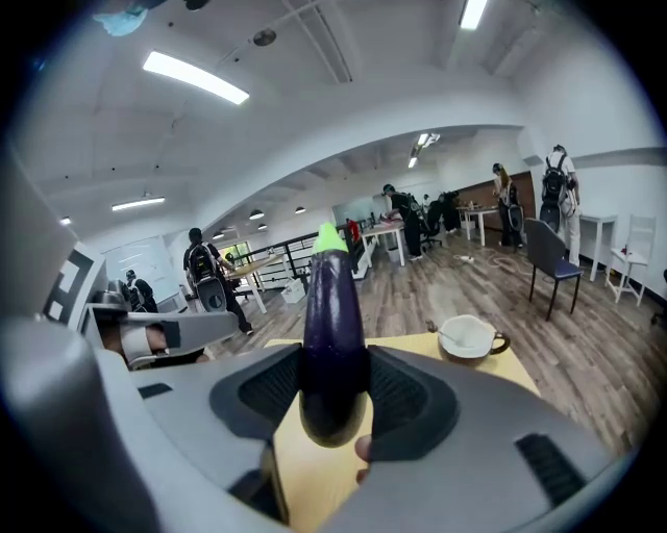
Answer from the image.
the point at (240, 135) depth from viewpoint (m): 2.51
the point at (293, 149) depth from viewpoint (m): 2.41
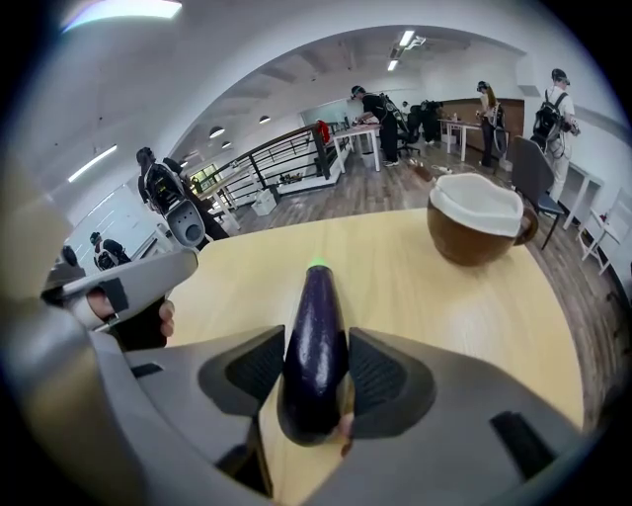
the point at (330, 196) depth from viewpoint (m): 2.11
the point at (293, 199) depth from viewpoint (m): 2.48
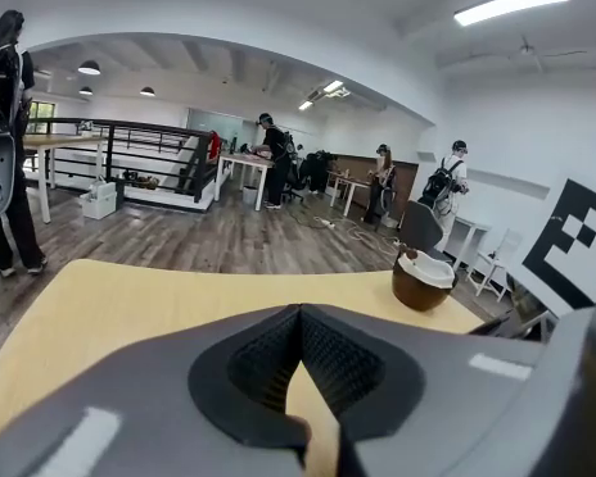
the point at (271, 175) depth from viewpoint (m): 3.20
the wood floor seen at (215, 240) depth from viewpoint (m): 1.81
